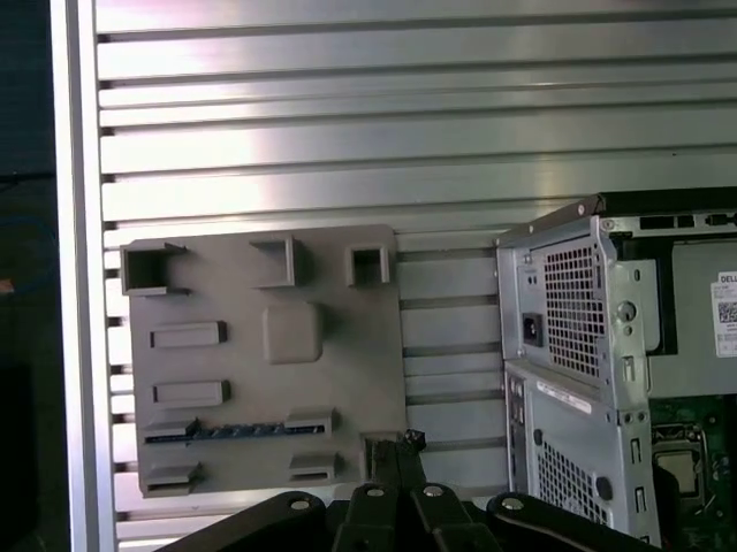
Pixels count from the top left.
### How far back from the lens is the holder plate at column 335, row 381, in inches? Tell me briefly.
The camera sees the holder plate at column 335, row 381 at a depth of 14.5in.

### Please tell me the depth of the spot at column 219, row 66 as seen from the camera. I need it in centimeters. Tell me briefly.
The spot at column 219, row 66 sits 38.0cm from the camera.

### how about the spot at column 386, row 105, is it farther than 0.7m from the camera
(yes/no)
no

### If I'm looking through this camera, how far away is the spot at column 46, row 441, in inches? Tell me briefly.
The spot at column 46, row 441 appears at a camera distance of 46.5in.

